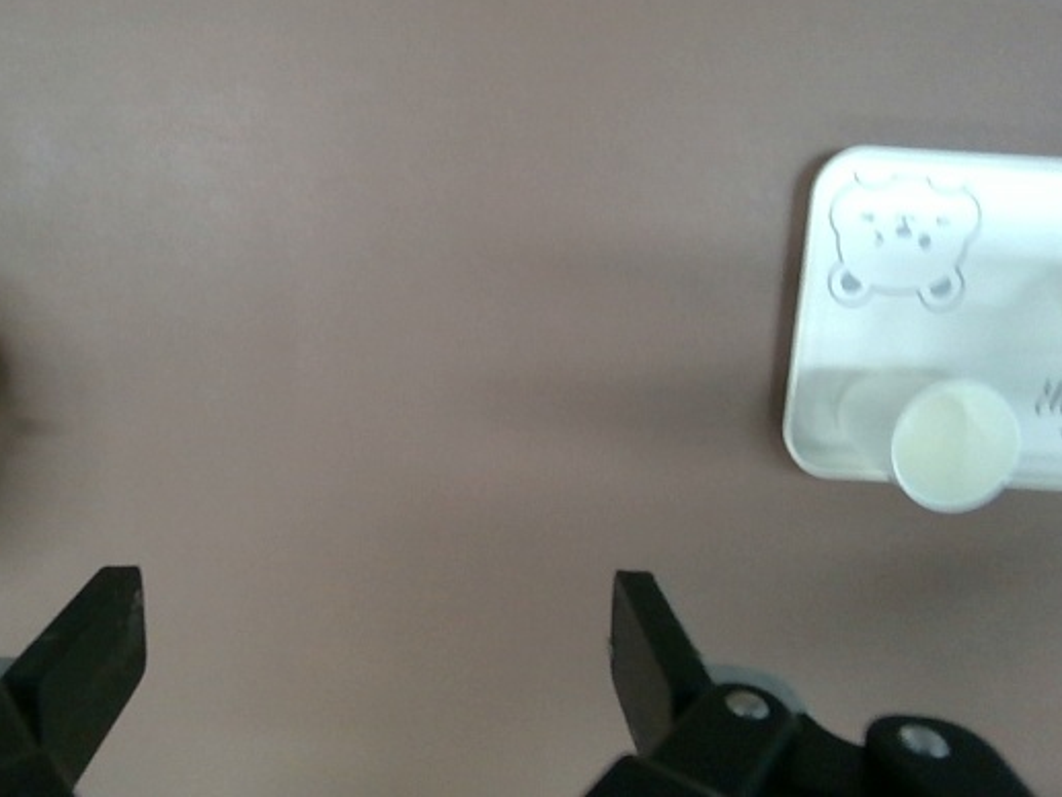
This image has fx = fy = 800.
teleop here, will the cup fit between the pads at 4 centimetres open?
No
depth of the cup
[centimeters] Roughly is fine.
46 centimetres
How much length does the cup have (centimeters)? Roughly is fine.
11 centimetres
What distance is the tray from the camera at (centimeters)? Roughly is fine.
54 centimetres
